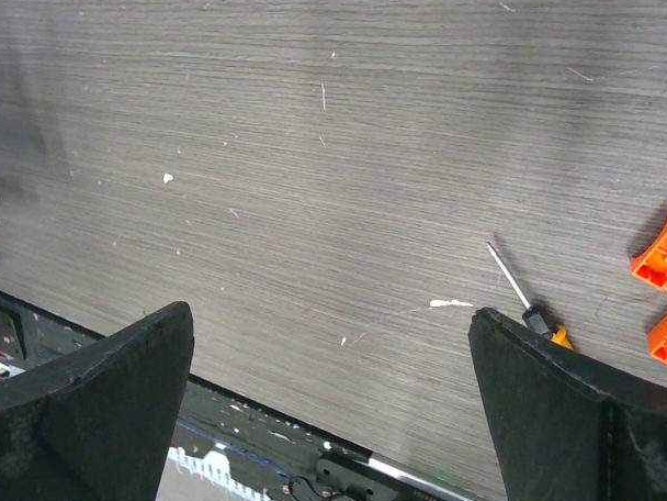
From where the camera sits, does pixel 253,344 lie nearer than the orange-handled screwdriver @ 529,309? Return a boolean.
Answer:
False
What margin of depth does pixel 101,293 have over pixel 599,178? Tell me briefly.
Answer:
The additional distance from the camera to pixel 101,293, beyond pixel 599,178, is 238 millimetres.
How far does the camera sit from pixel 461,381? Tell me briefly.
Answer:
From where the picture was taken, pixel 461,381 is about 316 millimetres away.
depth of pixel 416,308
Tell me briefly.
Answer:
The distance from the camera to pixel 416,308 is 311 millimetres.
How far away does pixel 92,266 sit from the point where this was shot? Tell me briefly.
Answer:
In camera coordinates, pixel 92,266 has a depth of 462 millimetres.
